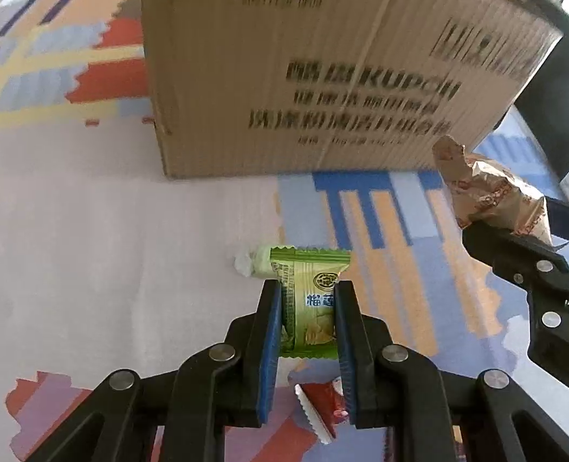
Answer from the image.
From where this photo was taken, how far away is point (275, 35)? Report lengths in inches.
I'd say 4.9 in.
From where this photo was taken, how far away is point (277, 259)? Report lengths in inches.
I'd say 5.0 in.
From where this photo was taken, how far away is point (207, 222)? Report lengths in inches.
I'd say 7.9 in.
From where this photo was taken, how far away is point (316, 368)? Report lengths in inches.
I'd say 6.7 in.
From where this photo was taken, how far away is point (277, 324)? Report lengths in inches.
I'd say 3.8 in.
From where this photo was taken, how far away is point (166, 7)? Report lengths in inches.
I'd say 4.1 in.
